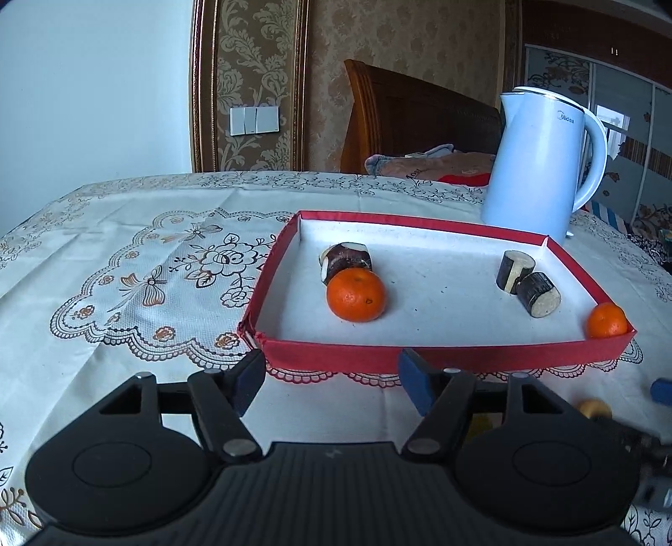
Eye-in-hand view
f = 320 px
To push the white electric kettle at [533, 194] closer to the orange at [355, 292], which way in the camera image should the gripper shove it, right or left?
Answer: left
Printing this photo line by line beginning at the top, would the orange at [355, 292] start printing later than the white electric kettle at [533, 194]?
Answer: yes
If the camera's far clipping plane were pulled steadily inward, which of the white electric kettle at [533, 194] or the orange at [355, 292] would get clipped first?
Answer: the white electric kettle
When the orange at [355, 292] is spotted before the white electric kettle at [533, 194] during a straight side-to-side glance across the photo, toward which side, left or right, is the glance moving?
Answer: right
